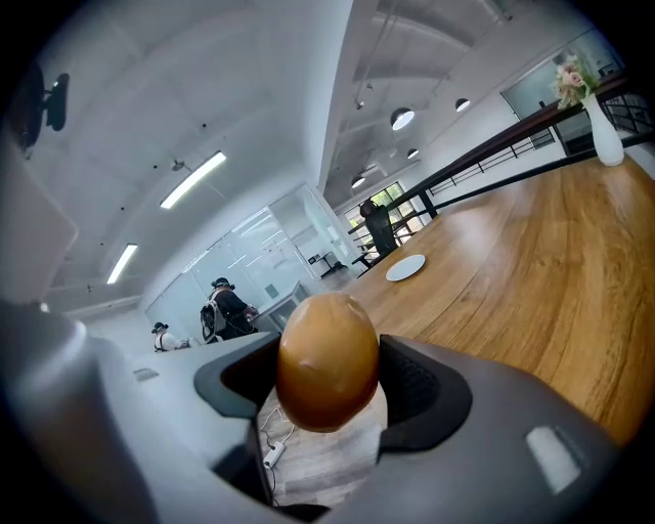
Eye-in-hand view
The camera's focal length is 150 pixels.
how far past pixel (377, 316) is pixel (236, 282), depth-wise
About 2.48 meters.

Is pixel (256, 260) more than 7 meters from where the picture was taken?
no

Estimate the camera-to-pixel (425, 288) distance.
Its depth is about 0.36 meters.

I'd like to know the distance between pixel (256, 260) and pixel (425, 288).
About 3.10 meters, straight-line.

